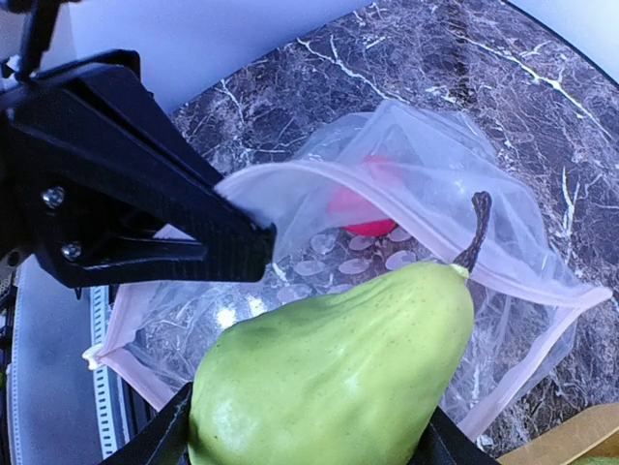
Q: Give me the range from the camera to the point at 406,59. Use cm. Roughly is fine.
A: 41
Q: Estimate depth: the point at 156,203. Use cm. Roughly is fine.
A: 7
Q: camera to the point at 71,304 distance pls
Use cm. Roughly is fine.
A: 48
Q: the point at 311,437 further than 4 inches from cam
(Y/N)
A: N
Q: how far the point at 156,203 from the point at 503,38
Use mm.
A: 514
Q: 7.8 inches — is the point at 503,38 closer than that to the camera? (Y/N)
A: N
